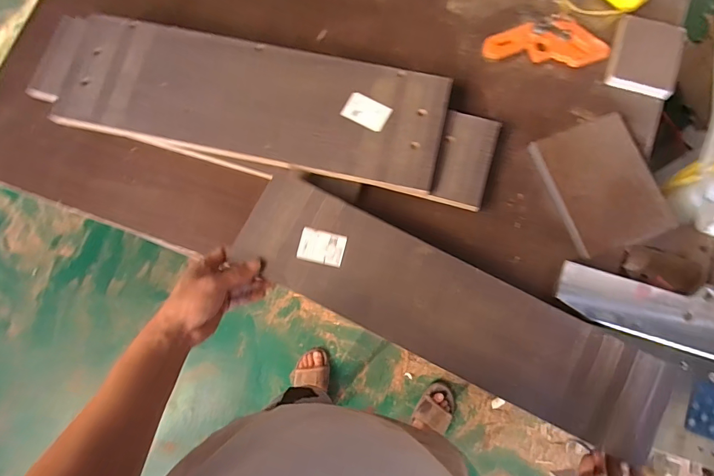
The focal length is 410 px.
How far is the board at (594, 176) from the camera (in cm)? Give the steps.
Opposite edges: (574, 126), (632, 244)
Actual size ≈ 19.3 cm
Size in the image = √((632 - 574)² + (244 - 126)²) = 131 px
Depth = focal length × actual size / size in the image = 410 × 19.3 / 131 = 60.4 cm
